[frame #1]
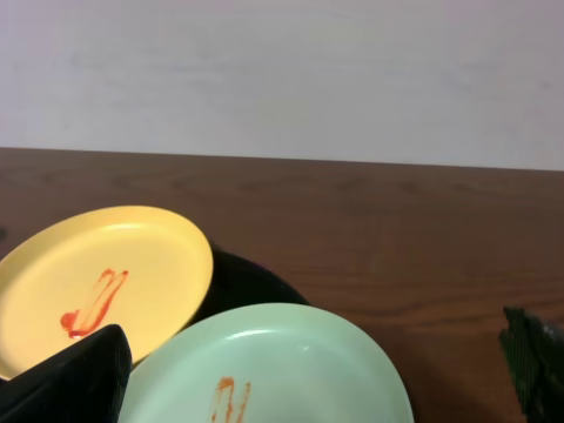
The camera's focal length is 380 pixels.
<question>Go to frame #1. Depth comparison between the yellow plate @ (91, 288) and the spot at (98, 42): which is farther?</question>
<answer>The spot at (98, 42).</answer>
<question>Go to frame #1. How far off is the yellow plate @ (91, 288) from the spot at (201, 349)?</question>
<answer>12.4 centimeters.</answer>
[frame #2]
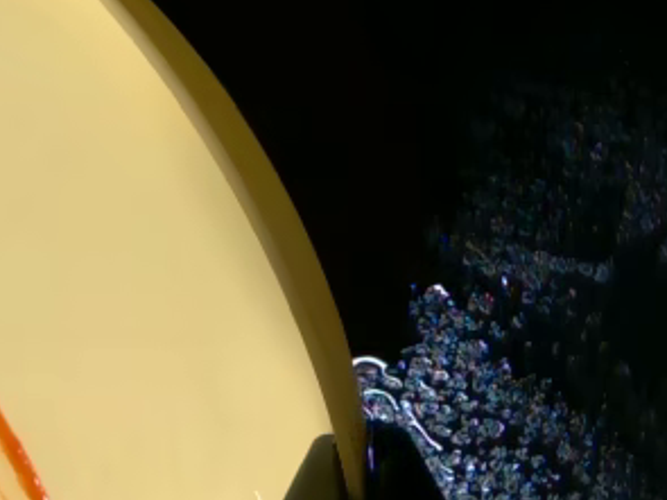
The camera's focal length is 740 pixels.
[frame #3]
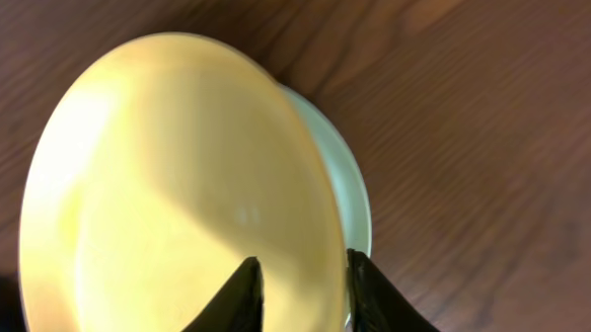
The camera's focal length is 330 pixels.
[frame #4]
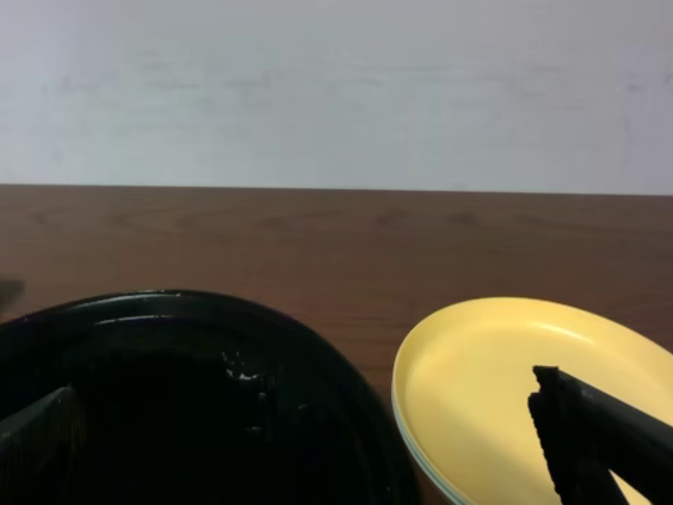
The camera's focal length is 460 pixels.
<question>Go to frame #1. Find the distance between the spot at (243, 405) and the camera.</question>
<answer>23.7 centimeters.</answer>
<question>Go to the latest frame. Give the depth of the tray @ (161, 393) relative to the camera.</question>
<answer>30.5 centimeters.</answer>
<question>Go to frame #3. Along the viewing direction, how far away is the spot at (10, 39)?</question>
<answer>21.9 centimeters.</answer>
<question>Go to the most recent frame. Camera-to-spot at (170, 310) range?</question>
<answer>36.5 centimeters.</answer>
